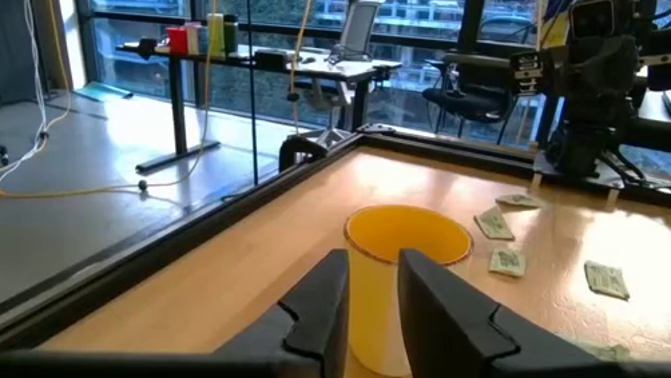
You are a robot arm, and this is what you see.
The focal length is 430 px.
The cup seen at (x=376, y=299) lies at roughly 0.9 feet from the camera.
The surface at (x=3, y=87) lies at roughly 11.6 feet from the camera.
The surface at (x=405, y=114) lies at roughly 10.7 feet from the camera.
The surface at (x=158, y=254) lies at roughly 1.3 feet from the camera.
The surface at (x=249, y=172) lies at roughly 8.6 feet from the camera.
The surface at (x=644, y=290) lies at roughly 1.4 feet from the camera.
